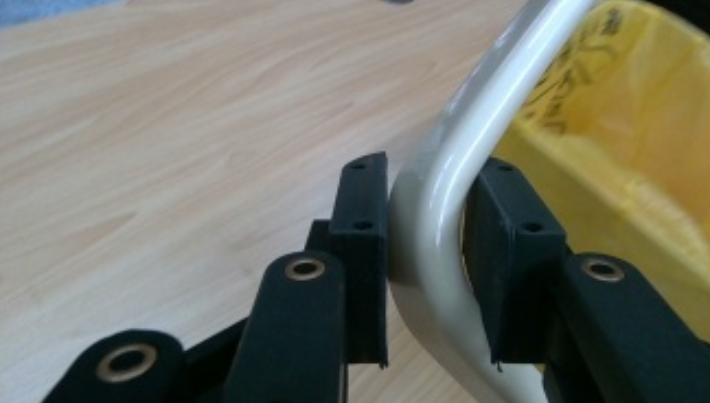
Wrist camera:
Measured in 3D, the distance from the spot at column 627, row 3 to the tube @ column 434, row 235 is twenty-five centimetres.
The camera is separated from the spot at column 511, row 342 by eight centimetres.
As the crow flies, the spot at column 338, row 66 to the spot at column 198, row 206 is seventeen centimetres.
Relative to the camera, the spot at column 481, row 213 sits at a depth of nine centimetres.
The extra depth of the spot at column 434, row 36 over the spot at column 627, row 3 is eighteen centimetres.
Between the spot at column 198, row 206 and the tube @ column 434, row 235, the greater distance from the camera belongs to the spot at column 198, row 206.
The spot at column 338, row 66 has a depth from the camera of forty centimetres.
